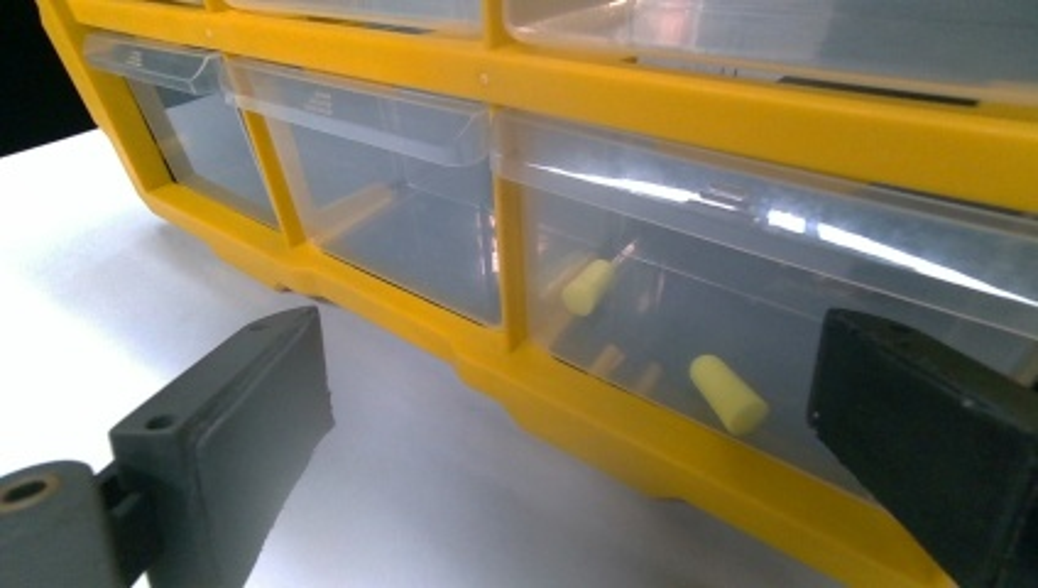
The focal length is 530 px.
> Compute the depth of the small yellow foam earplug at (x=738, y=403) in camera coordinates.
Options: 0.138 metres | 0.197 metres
0.138 metres
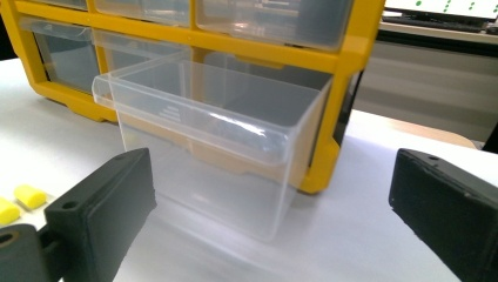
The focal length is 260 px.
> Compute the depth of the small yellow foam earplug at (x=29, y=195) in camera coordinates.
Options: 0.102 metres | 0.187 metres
0.187 metres
